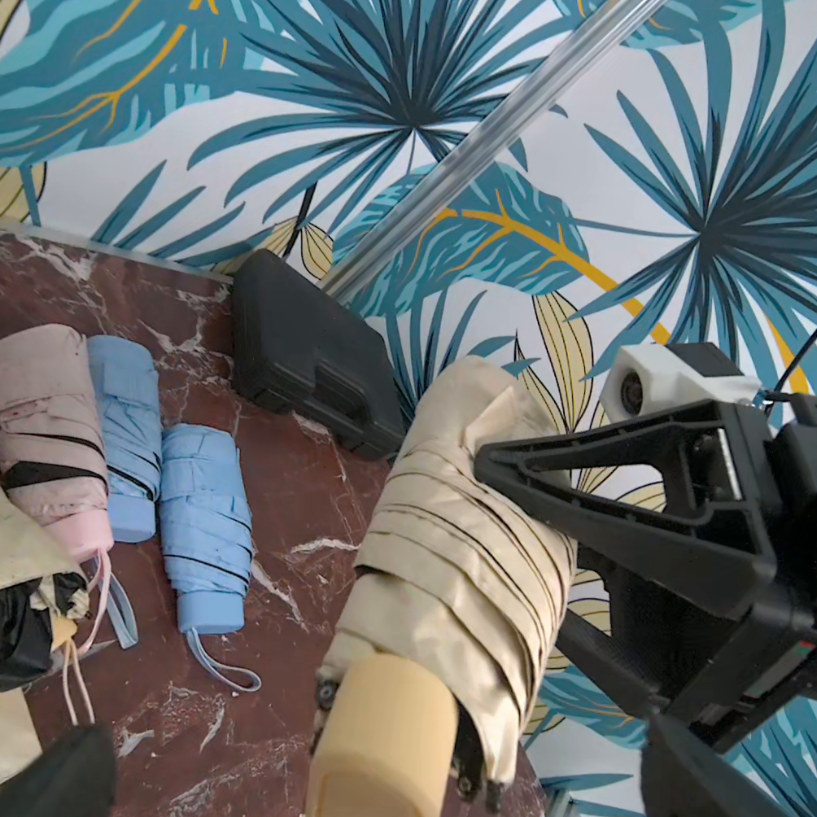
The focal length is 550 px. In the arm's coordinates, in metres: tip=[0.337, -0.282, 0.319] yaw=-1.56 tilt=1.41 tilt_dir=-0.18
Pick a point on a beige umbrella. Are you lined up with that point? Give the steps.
Beige umbrella: pixel (445, 539)
Spot straight below the gripper: left of the image
Gap right in the image: about 0.036 m
Gap up in the image: about 0.065 m
Image right, in the arm's axes = (cos(yaw), sin(yaw)) = (cos(-1.56), sin(-1.56)) = (0.011, -1.000)
Image up, in the arm's axes = (-sin(yaw), cos(yaw)) = (1.000, 0.011)
Move = gap right * image right + gap up * image up = 0.036 * (0.011, -1.000) + 0.065 * (1.000, 0.011) = (0.065, -0.035) m
Target = tip + move = (0.337, -0.282) + (0.065, -0.035) = (0.402, -0.317) m
Length of the move = sqrt(0.065^2 + (-0.035)^2) = 0.074 m
Lined up (within 0.02 m)? 0.074 >= 0.02, so no
